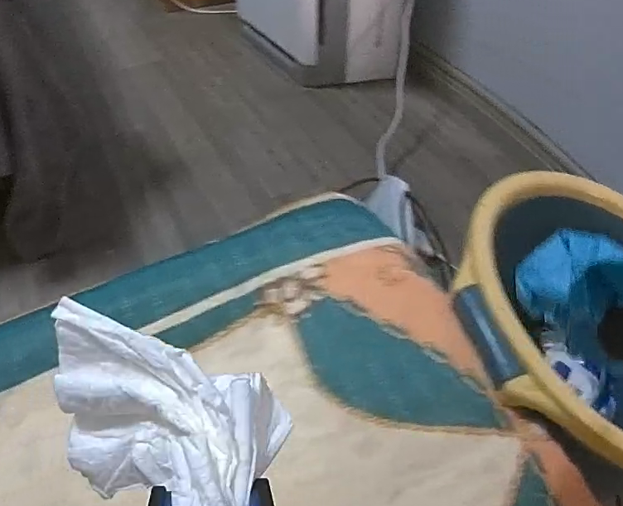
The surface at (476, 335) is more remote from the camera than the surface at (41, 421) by 0.048 meters.
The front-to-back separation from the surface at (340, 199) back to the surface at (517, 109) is 0.491 meters.
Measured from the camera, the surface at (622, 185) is 0.709 meters away.
